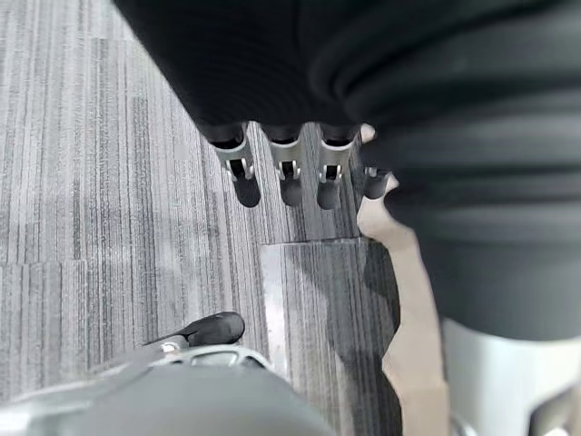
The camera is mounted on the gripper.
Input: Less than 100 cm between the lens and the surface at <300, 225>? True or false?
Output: true
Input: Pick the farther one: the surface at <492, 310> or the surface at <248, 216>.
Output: surface at <248, 216>
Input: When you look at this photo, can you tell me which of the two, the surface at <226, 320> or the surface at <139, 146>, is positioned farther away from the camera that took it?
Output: surface at <139, 146>
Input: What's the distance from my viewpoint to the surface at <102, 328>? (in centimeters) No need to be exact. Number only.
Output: 50
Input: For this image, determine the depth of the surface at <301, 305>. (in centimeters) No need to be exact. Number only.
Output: 57
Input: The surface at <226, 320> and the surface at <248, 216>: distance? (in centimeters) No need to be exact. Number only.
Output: 21
